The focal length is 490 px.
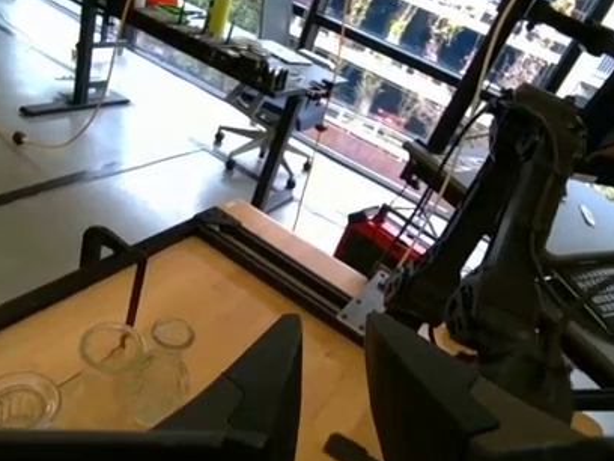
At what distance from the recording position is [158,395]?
0.465 meters

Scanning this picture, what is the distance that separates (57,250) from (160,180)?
852 mm

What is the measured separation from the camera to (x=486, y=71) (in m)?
1.001

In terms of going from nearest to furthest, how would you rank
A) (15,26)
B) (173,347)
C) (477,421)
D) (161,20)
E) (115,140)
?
(477,421) < (173,347) < (161,20) < (115,140) < (15,26)

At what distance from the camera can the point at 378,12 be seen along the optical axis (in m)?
3.266

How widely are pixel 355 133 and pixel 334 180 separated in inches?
15.91

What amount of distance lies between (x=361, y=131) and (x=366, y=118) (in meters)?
0.098

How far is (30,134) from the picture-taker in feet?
8.385

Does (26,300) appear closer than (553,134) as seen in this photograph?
No

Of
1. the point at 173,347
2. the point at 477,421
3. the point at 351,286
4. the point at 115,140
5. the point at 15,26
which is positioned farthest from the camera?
the point at 15,26

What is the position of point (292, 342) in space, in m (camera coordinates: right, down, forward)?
(-0.003, 0.020, 0.087)

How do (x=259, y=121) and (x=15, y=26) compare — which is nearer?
(x=259, y=121)

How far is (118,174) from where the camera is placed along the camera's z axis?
8.349ft

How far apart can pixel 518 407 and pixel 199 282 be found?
0.688m

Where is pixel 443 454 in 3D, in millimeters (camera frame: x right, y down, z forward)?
(18, 30, 65)

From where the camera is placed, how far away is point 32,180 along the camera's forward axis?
223.7cm

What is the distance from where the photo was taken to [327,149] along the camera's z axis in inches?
143.21

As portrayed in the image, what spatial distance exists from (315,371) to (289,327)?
59.1 centimetres

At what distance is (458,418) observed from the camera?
62 millimetres

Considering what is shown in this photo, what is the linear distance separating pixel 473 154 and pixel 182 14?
1.795 m

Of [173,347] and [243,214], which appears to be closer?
[173,347]

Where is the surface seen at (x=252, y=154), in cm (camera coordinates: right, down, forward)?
(-37.5, -51.0, 329.4)

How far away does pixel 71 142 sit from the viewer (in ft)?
8.683
